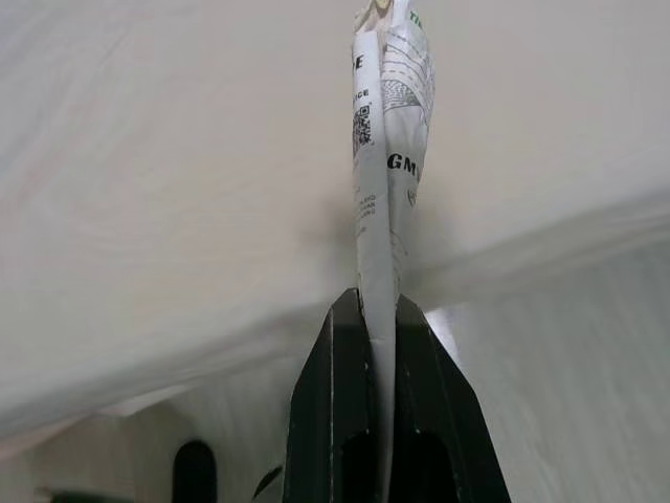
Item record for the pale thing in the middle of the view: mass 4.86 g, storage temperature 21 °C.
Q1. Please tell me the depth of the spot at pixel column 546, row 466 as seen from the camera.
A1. about 608 mm

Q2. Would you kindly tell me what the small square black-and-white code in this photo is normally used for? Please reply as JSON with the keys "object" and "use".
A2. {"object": "QR code", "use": "scanning with a camera to open a link or read stored information"}

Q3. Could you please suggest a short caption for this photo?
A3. Black gripper holding folded printed paper

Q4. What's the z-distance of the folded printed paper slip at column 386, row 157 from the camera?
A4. about 105 mm

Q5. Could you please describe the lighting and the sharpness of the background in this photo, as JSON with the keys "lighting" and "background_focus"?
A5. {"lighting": "dim and soft", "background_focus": "blurry"}

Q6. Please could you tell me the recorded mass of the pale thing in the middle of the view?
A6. Its recorded mass is 4.86 g.

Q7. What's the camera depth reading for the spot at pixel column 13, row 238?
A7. about 291 mm

